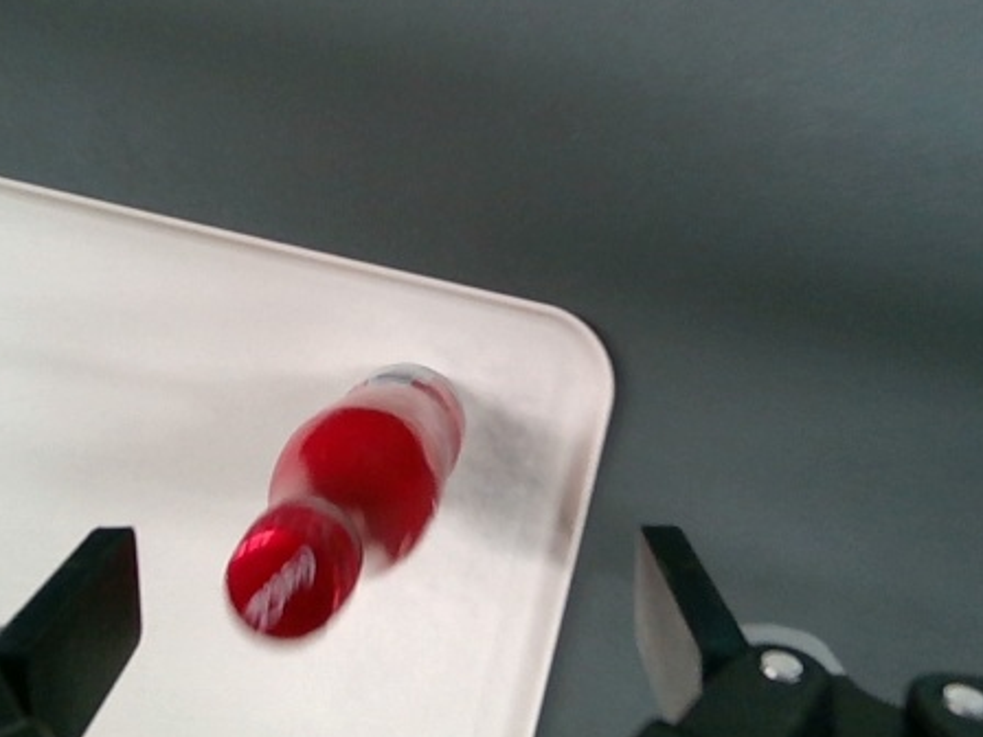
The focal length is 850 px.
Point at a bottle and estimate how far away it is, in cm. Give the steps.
Pixel: (360, 477)
Opposite edges: (275, 468), (418, 536)
Span in pixels = sqrt((418 - 275)**2 + (536 - 468)**2) = 158 px
Actual span ~ 4.8 cm
Depth = focal length * actual span / span in pixels = 850 * 4.8 / 158 = 25.8 cm
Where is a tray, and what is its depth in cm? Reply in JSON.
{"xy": [5, 367], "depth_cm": 38.6}
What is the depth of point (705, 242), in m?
0.360
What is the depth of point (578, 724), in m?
0.361
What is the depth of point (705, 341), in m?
0.359
